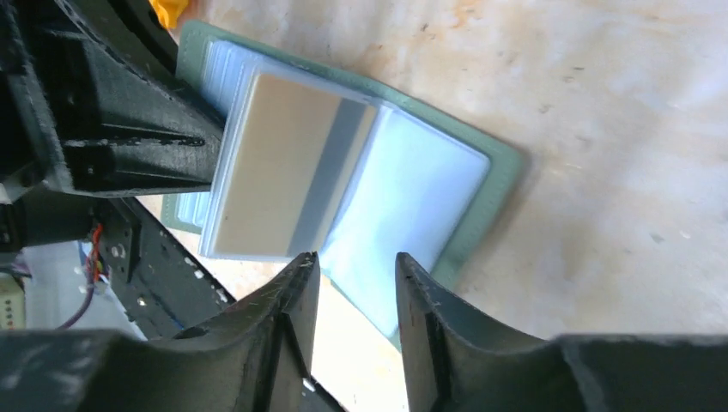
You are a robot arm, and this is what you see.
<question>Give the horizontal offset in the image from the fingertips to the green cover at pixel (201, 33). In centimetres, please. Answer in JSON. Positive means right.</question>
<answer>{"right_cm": -5.9}</answer>
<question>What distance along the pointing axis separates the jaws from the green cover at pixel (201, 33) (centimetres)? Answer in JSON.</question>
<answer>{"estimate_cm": 6.3}</answer>
